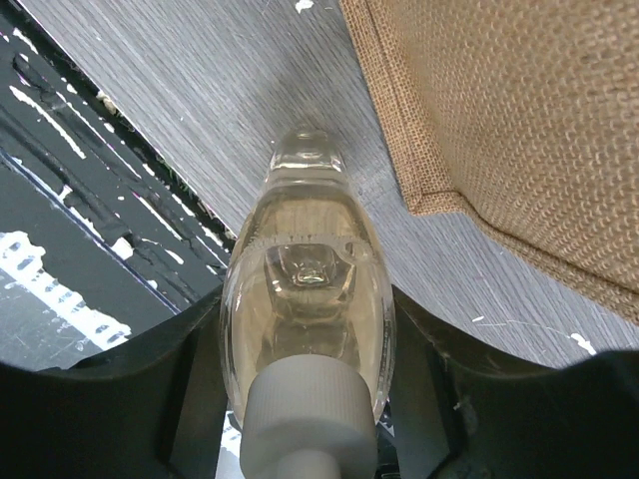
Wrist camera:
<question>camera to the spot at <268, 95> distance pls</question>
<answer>The z-distance from the camera to the spot at <268, 95> is 0.22 m.</answer>
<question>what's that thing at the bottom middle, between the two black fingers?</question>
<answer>a clear bottle with a white cap</answer>
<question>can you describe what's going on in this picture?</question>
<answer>a gripper with black fingers is around a clear plastic bottle with a white cap, seen from above. under it is a grey surface with a brown woven fabric item on the right, and there's a dark, scuffed area with white marks on the left.</answer>
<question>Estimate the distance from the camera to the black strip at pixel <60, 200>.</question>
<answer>In camera coordinates, the black strip at pixel <60, 200> has a depth of 0.24 m.</answer>
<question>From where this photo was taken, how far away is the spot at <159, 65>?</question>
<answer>The distance between the lens and the spot at <159, 65> is 0.21 m.</answer>
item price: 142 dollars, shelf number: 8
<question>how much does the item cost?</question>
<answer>the item costs 142 dollars.</answer>
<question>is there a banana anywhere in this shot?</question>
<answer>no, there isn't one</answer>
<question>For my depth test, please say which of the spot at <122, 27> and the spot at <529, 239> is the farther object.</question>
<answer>When the spot at <122, 27> and the spot at <529, 239> are compared by camera distance, the farther is the spot at <122, 27>.</answer>
